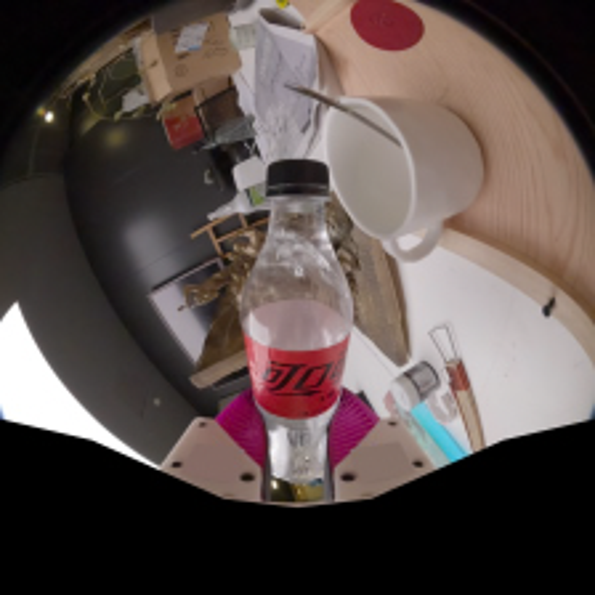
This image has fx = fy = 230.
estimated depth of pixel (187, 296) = 0.514 m
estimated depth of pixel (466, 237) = 0.135 m
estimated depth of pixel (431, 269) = 0.218 m
